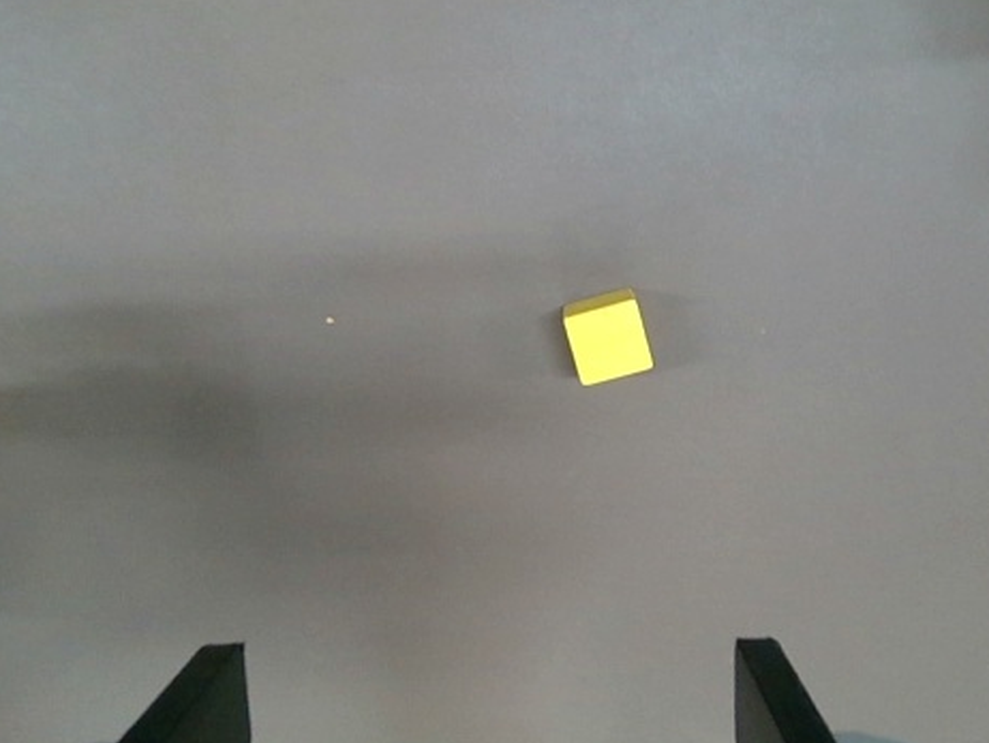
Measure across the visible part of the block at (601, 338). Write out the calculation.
True size: about 4.8 cm
Opposite edges: (572, 347), (642, 327)
Size in the image = sqrt((642 - 572)^2 + (347 - 327)^2) = 73 px
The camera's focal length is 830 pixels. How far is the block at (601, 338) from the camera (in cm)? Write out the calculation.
Depth = focal length * true size / size in the image = 830 * 4.8 / 73 = 54.6 cm
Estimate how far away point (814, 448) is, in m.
0.610
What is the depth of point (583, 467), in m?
0.621
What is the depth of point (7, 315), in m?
0.609
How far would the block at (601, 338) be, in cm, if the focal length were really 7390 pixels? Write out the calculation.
Depth = focal length * true size / size in the image = 7390 * 4.8 / 73 = 485.9 cm
